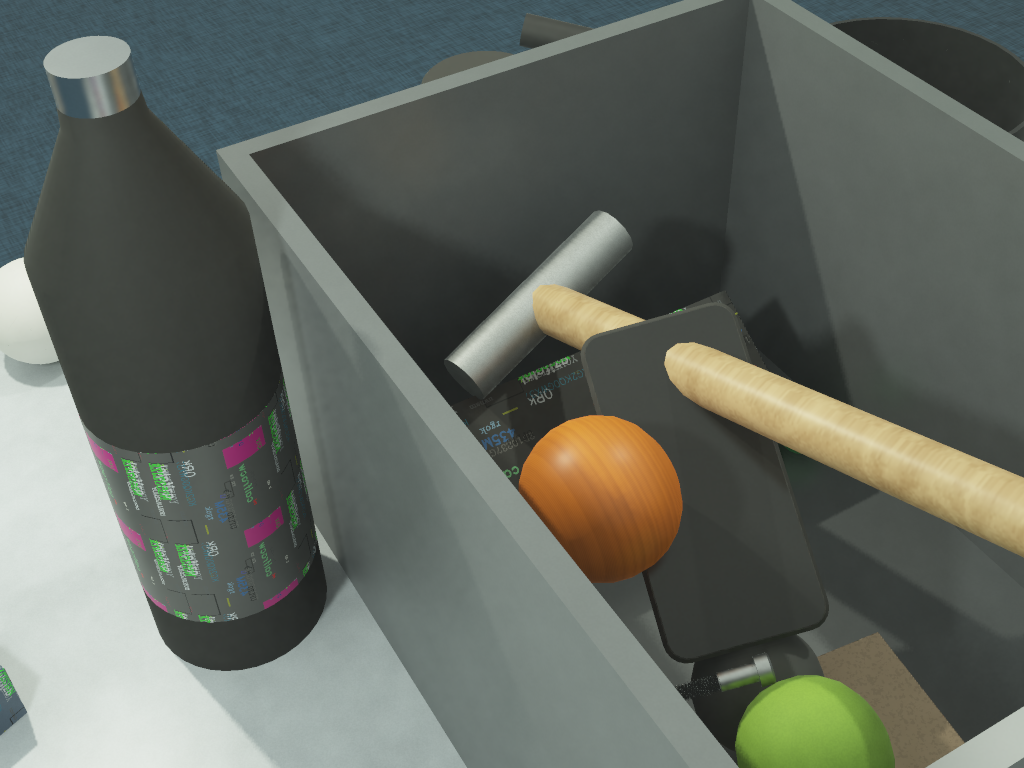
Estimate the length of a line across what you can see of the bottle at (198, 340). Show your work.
True size ~ 8.5 cm
Edge pixels: (69, 388), (270, 314)
Size in pixels = sqrt((270 - 69)**2 + (388 - 314)**2) = 214 px
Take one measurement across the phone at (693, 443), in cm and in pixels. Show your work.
True size ~ 14.4 cm
Edge pixels: (657, 317), (751, 645)
Size in pixels = sqrt((751 - 657)**2 + (645 - 317)**2) = 341 px
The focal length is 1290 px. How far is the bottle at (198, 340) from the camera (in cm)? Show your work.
Depth = focal length * true size / size in pixels = 1290 * 8.5 / 214 = 51.2 cm
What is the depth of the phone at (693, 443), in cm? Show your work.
Depth = focal length * true size / size in pixels = 1290 * 14.4 / 341 = 54.5 cm
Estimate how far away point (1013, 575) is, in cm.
65.6
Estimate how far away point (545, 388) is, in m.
0.643
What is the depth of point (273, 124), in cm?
221.6
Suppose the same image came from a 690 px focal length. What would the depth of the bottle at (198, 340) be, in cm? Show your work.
Depth = focal length * true size / size in pixels = 690 * 8.5 / 214 = 27.4 cm
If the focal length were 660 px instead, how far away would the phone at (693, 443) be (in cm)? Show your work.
Depth = focal length * true size / size in pixels = 660 * 14.4 / 341 = 27.9 cm
